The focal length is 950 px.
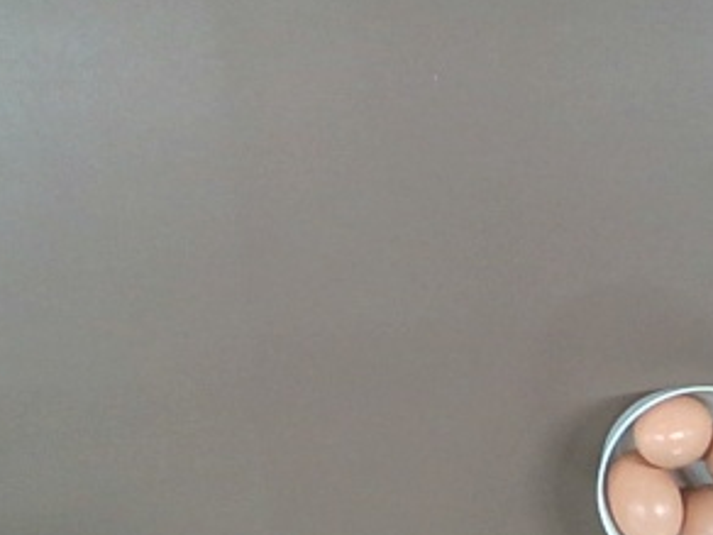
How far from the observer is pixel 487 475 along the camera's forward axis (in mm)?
582

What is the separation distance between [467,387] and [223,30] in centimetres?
25.9

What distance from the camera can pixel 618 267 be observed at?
0.563m

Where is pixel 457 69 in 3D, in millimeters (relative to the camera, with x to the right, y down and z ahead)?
(60, -117, 555)

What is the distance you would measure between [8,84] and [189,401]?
0.219 m

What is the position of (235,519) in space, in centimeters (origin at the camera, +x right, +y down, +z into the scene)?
(-7.5, 15.7, 59.5)

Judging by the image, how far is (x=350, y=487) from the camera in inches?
23.17

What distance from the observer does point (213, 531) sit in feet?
1.956

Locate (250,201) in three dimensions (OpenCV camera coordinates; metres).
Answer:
(-0.063, -0.040, 0.571)

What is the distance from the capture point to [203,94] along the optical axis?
564 mm

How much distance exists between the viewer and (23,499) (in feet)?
1.970

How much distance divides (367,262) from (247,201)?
0.080m

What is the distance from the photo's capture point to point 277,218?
1.873 feet

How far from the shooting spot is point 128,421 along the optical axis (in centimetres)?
59.1

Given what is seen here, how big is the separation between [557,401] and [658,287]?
9.2 centimetres

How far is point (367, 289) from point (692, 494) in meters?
0.227

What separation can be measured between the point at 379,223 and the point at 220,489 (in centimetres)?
19.3

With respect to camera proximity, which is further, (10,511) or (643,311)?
(10,511)

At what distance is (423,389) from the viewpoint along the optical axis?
0.578 meters
